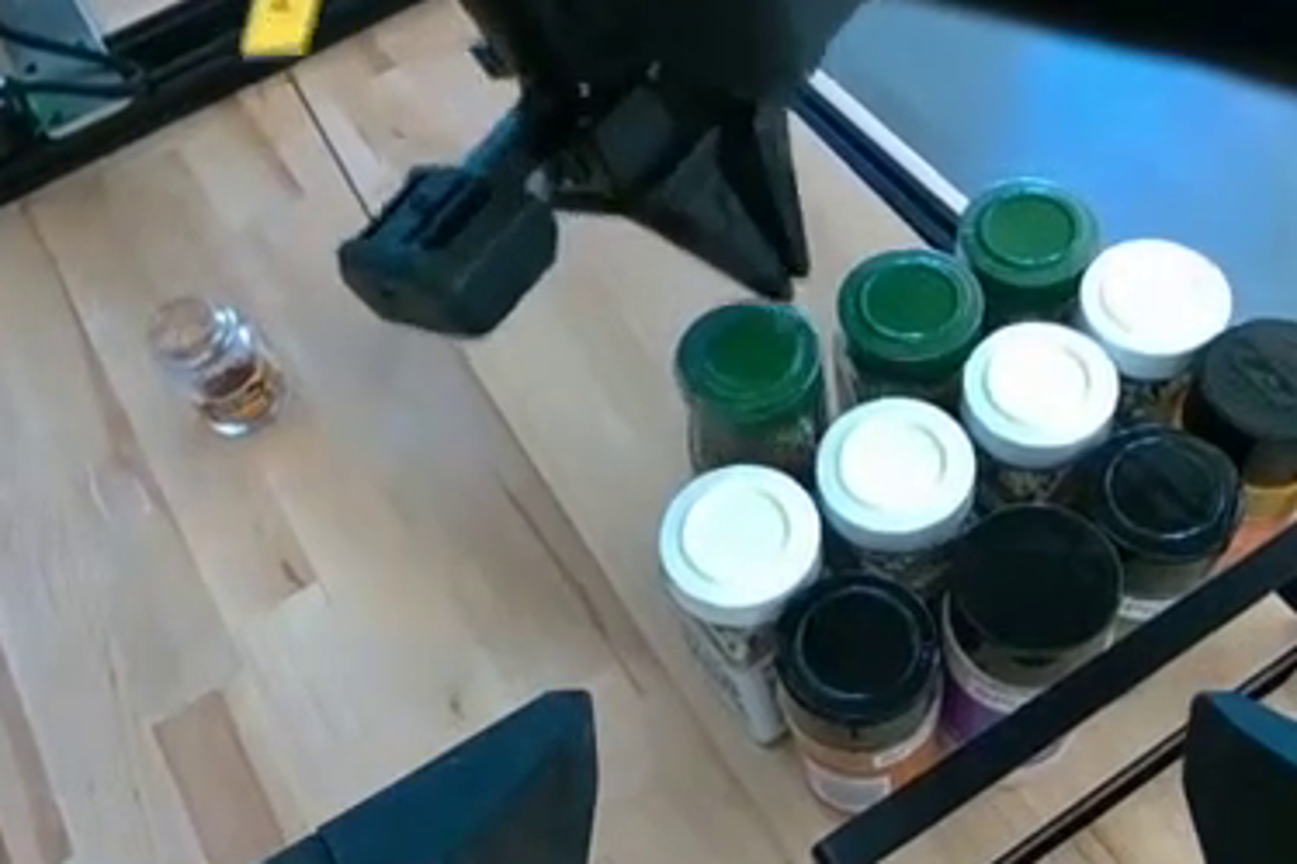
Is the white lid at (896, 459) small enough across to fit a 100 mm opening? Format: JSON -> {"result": true}
